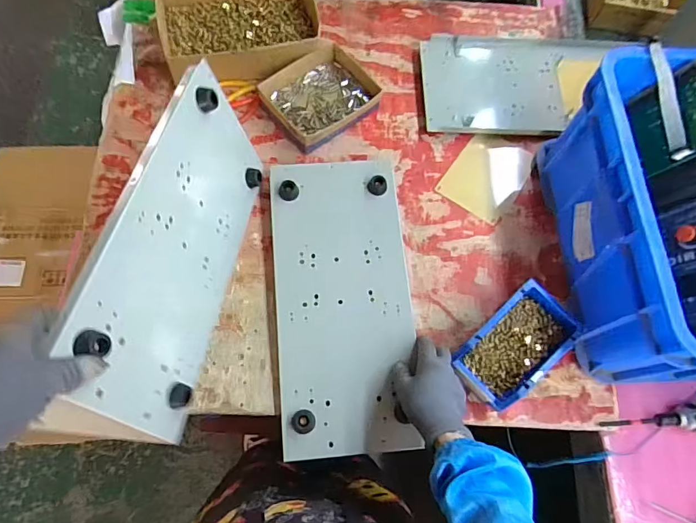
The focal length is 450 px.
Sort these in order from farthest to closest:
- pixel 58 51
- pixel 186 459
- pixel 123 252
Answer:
pixel 58 51, pixel 186 459, pixel 123 252

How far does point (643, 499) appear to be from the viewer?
0.597 metres

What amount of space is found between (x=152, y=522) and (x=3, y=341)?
1.174 metres

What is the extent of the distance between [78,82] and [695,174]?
212.5cm

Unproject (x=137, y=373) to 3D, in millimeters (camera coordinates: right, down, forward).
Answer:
(-224, 120, 464)

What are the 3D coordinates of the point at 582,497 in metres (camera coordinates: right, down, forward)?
(0.358, 0.361, 0.659)

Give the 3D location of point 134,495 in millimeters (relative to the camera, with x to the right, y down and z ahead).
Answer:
(-624, 686, 1245)

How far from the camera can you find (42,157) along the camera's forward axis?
1496 millimetres

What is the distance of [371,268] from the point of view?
675mm

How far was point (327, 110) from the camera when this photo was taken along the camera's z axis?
2.636ft

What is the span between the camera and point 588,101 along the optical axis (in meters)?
0.633

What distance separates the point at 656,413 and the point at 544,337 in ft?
0.666

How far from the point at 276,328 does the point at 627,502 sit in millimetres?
548

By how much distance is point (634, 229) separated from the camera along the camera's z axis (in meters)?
0.535

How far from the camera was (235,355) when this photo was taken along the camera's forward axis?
63.7cm

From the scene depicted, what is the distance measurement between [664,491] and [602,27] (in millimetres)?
830

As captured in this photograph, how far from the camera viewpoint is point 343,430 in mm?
586

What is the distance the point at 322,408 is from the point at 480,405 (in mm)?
226

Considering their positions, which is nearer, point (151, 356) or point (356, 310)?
point (151, 356)

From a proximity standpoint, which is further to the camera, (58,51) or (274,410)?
(58,51)

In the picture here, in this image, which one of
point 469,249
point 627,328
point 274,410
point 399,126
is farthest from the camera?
point 399,126

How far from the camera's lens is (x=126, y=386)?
1.467 feet

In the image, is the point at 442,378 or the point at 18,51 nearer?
the point at 442,378
